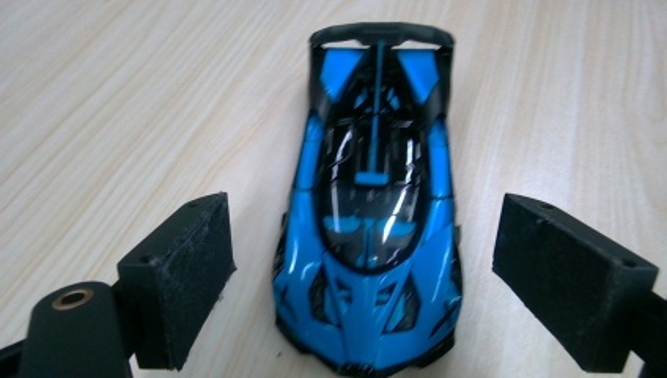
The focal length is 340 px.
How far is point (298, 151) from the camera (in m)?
0.17
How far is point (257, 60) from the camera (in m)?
0.21
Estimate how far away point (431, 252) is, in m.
0.12
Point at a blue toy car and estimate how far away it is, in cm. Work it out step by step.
Location: (367, 266)
Opposite edges: (290, 200), (452, 200)
Span in the image = 452 - 290 = 162 px
Physical span ≈ 6.1 cm
Distance from the camera = focal length · physical span / span in the image = 340 · 6.1 / 162 = 12.8 cm
